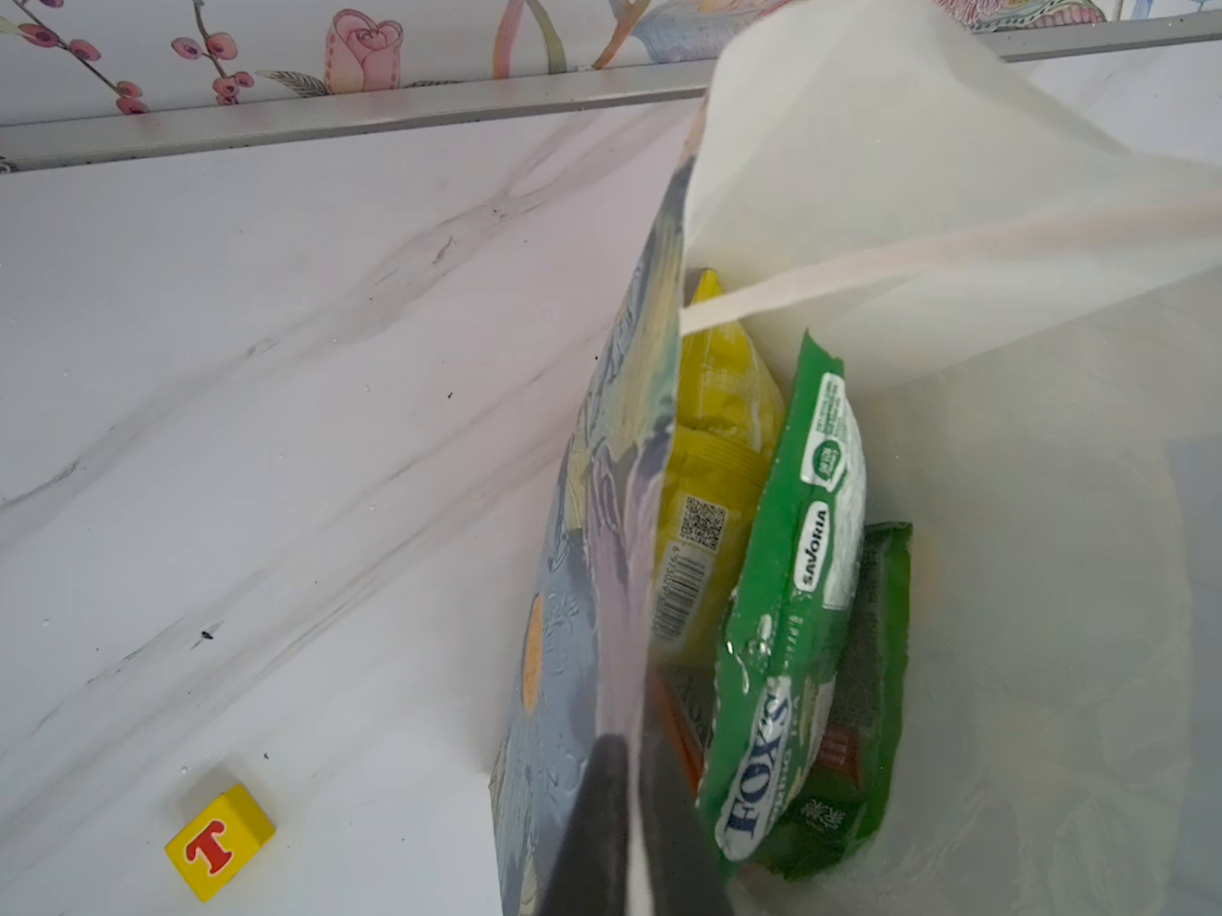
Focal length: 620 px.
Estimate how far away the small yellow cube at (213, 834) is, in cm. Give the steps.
True span ≈ 2.9 cm
Endpoints: (197, 817), (243, 866)
Span in pixels = √((243 − 197)² + (866 − 817)²) = 67 px
Depth = focal length × true span / span in pixels = 620 × 2.9 / 67 = 26.8 cm
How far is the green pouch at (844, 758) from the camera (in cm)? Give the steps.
True span ≈ 11.8 cm
Endpoints: (804, 876), (909, 570)
Span in pixels = √((909 − 804)² + (876 − 570)²) = 324 px
Depth = focal length × true span / span in pixels = 620 × 11.8 / 324 = 22.6 cm
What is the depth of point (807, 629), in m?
0.169
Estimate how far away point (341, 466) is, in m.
0.339
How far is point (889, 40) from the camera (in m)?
0.111
